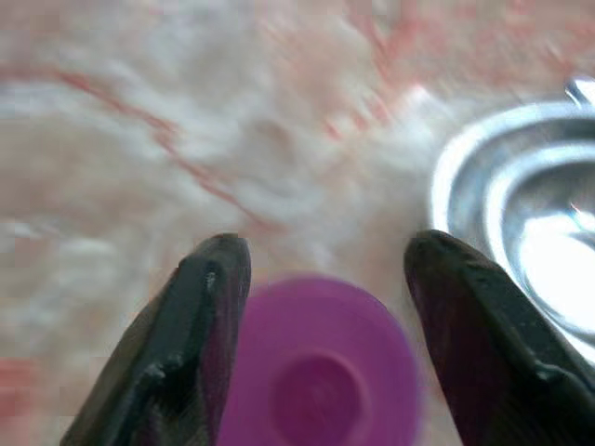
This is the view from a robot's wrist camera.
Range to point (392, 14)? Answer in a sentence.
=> I'd say 13.5 in.
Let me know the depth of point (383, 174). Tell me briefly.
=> About 10.1 in from the camera.
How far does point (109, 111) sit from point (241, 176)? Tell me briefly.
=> Somewhere around 5.6 in.
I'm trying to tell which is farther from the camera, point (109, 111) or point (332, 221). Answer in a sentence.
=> I'd go with point (109, 111).
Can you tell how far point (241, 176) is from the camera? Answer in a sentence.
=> That's 10.6 in.
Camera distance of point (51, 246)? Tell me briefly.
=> Depth: 10.0 in.
